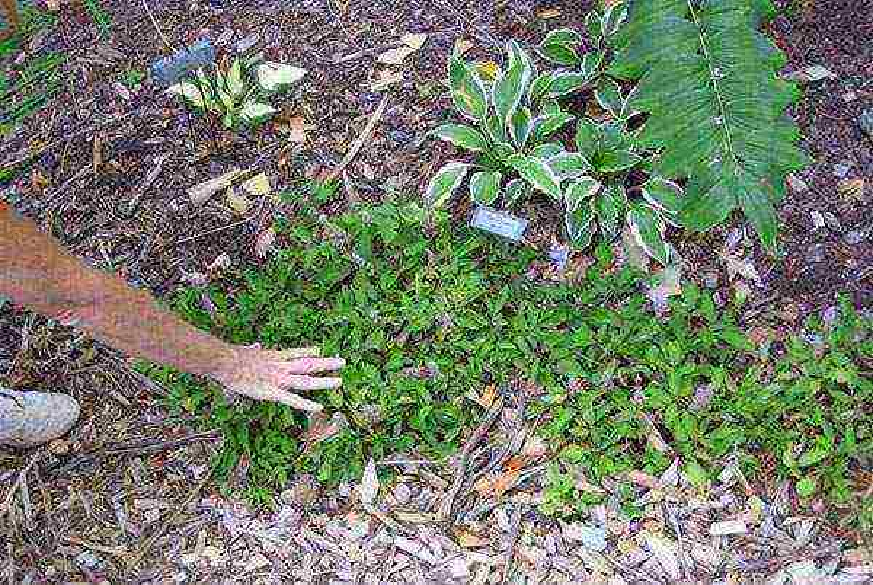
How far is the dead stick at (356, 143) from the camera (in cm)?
311.5
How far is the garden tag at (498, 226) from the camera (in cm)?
276.6
